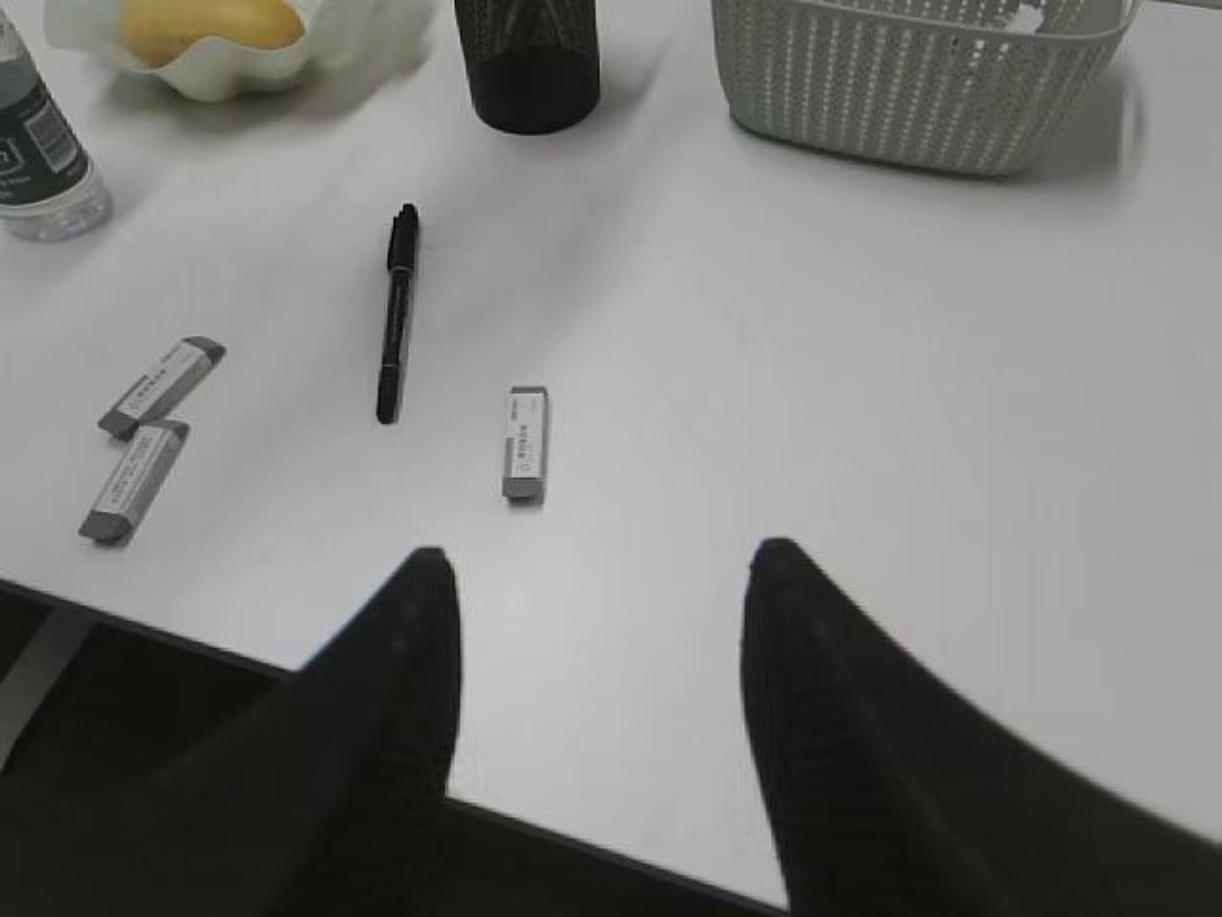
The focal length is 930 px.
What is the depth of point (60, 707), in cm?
101.3
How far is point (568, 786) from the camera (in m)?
0.31
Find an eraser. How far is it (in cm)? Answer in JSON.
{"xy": [180, 371], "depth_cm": 41.3}
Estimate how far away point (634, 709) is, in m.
0.33
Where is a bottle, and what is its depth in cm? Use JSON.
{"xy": [52, 191], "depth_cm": 44.8}
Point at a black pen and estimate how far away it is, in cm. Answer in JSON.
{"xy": [405, 237], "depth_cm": 46.3}
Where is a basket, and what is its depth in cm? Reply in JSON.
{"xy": [930, 85], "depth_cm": 44.0}
